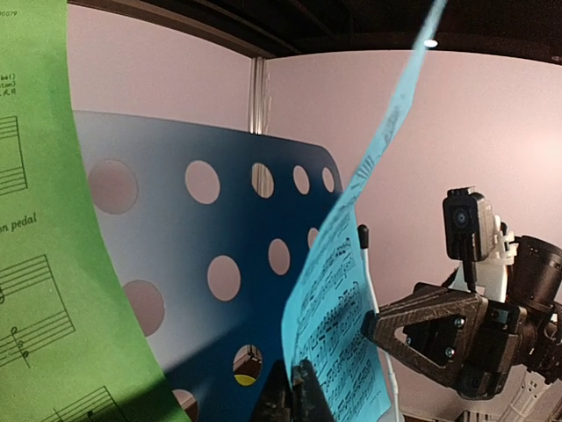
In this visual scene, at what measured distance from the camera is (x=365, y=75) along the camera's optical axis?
631 millimetres

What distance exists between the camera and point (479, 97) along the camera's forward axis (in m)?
0.512

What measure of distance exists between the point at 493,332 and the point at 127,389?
21.0 centimetres

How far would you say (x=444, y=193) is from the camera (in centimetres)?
59.5

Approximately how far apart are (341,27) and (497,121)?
3.448 metres

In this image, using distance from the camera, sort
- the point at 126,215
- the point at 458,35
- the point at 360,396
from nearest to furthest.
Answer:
the point at 126,215, the point at 360,396, the point at 458,35

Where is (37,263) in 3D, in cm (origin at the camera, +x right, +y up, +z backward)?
(-7.1, -1.2, -6.2)

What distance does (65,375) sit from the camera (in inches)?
2.40

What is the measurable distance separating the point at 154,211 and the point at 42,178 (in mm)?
44

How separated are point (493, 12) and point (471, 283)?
3.226m

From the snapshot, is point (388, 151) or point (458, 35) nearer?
point (388, 151)

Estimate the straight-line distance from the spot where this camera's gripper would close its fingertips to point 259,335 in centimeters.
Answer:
4.4

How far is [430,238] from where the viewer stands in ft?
2.068

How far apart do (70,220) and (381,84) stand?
690 millimetres

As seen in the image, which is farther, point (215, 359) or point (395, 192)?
point (395, 192)

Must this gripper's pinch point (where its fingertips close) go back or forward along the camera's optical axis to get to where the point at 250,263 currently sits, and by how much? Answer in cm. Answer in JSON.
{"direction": "forward", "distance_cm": 4.7}

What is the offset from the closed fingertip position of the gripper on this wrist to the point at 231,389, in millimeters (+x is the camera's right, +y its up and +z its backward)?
(-26, -20, -20)

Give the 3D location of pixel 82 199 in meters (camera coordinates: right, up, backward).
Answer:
(-0.065, 0.007, -0.077)

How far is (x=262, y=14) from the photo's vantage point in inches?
103.01

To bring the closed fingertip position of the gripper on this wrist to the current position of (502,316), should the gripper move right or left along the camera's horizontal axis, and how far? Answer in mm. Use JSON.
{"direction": "right", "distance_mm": 146}

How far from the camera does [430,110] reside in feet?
1.890

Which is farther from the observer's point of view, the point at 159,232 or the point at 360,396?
the point at 360,396

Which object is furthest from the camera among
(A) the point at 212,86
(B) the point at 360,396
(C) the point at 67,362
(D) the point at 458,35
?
(D) the point at 458,35

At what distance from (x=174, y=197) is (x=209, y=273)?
0.113 ft

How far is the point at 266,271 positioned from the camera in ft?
0.488

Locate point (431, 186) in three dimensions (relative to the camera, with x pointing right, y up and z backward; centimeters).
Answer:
(32.2, 7.5, -61.0)

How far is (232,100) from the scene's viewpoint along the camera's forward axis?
0.709 m
